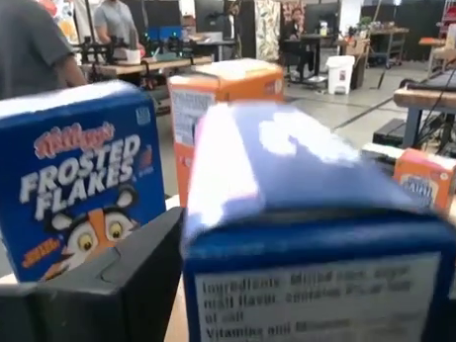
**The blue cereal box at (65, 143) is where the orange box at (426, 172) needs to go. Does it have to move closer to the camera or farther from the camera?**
Closer.

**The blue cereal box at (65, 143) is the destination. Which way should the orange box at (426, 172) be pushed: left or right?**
Left.

